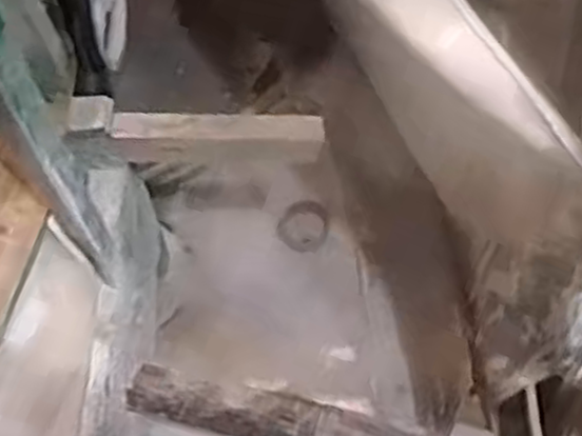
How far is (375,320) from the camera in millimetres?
1404

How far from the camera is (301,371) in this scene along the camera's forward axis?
1.402 meters

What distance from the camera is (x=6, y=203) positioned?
98.6cm

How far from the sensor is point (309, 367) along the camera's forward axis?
4.599ft

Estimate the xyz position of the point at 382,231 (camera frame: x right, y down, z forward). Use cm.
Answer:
(16.0, 2.1, 144.4)

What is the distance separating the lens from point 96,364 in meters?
0.990

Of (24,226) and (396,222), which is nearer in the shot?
(24,226)

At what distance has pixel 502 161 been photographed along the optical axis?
0.969m

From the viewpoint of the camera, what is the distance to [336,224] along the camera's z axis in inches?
58.00

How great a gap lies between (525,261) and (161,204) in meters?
0.732

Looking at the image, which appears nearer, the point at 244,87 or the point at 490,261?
the point at 490,261

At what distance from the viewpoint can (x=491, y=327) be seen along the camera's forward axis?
1.120 m

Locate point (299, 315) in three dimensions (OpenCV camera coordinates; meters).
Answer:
(0.016, 0.164, 1.430)

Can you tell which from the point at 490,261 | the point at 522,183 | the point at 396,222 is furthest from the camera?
the point at 396,222

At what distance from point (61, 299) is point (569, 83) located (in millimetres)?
685

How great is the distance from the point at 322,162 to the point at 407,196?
18.3 centimetres

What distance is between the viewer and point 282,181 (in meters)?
1.516

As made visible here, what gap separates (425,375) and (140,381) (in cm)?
45.4

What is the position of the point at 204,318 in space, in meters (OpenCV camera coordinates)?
(-0.148, 0.169, 1.435)

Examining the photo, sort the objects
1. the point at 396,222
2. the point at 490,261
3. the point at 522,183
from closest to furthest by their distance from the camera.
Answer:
1. the point at 522,183
2. the point at 490,261
3. the point at 396,222

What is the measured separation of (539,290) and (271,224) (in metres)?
0.636

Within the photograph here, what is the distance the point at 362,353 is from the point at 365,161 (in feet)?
1.097

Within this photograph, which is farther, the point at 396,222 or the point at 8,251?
the point at 396,222
